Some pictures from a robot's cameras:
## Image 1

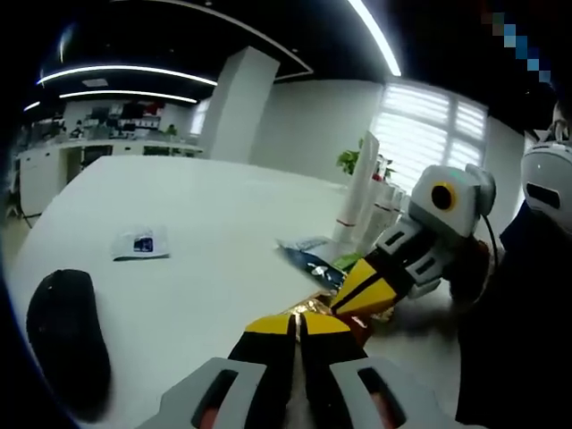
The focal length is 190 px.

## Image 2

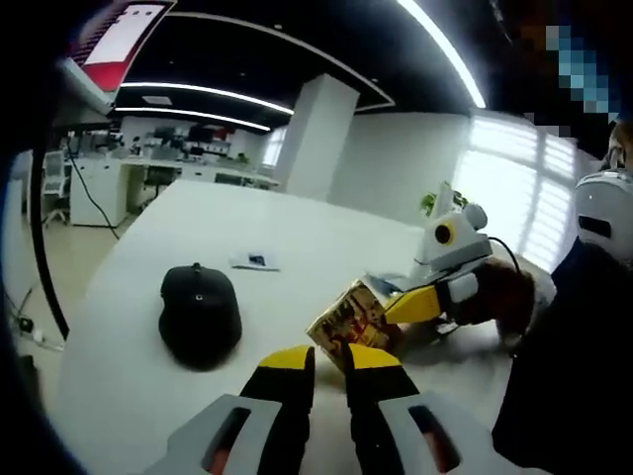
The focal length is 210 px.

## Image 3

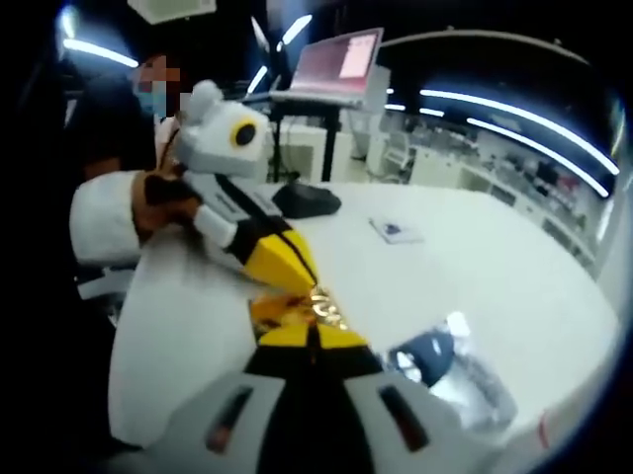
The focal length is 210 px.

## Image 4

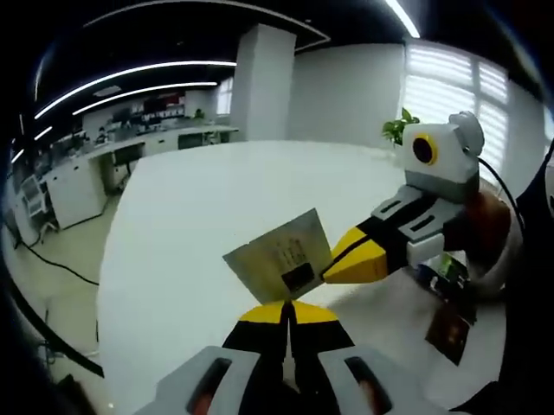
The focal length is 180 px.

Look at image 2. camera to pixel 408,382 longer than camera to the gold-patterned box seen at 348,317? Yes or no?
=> No.
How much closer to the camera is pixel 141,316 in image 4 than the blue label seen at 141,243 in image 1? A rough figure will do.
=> 35 millimetres.
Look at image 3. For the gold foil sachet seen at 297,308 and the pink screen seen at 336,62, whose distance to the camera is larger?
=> The pink screen.
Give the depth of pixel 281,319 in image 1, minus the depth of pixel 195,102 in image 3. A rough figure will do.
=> -26 millimetres.
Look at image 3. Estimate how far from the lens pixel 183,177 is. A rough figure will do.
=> Around 139 millimetres.
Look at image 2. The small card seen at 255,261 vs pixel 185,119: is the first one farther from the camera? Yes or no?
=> No.
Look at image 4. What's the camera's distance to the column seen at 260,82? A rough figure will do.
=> Around 2160 millimetres.
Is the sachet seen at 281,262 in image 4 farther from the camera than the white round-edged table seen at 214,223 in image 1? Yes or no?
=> No.
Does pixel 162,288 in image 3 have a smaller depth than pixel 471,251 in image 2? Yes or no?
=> Yes.
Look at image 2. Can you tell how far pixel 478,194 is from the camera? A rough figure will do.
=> Around 2069 millimetres.
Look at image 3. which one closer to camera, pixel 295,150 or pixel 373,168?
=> Pixel 295,150.
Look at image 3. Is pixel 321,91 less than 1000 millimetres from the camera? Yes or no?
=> Yes.
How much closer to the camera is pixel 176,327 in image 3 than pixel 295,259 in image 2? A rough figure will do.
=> 192 millimetres.
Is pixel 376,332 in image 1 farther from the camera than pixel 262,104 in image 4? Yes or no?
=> No.
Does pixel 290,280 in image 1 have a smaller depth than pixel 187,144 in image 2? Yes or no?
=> Yes.
